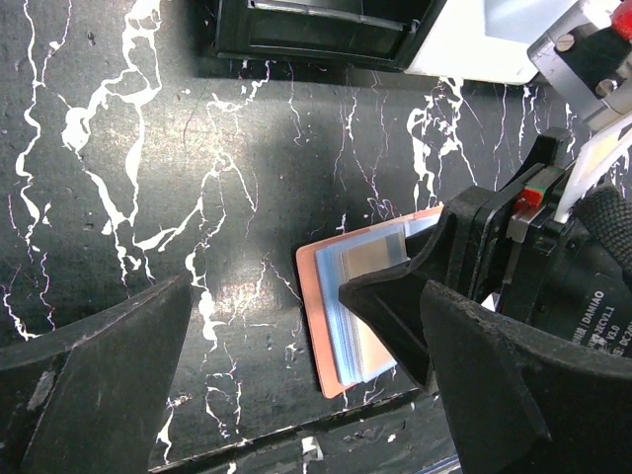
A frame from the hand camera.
Q: How much distance lies between the spot at <551, 424> and the spot at <549, 143>, point to point?
(a) 498 millimeters
(b) 162 millimeters
(c) 284 millimeters
(d) 872 millimeters
A: (b) 162 millimeters
Q: Check the photo: how much farther is the spot at <219, 95> than the spot at <58, 78>?
(a) 25 millimeters
(b) 35 millimeters
A: (b) 35 millimeters
Q: Give me the depth of the spot at <436, 131>.
(a) 140 millimeters
(b) 97 millimeters
(c) 203 millimeters
(d) 292 millimeters
A: (d) 292 millimeters
Q: How far is the spot at <559, 119> from where the picture was taken?
(a) 126 millimeters
(b) 214 millimeters
(c) 364 millimeters
(d) 620 millimeters
A: (c) 364 millimeters
Q: Hey, which is nearer the camera, the spot at <549, 143> or the spot at <551, 424>?
(a) the spot at <551, 424>
(b) the spot at <549, 143>
A: (a) the spot at <551, 424>
Q: Where along the depth axis is the spot at <80, 39>, counting from the camera?
(a) 356 millimeters
(b) 182 millimeters
A: (b) 182 millimeters
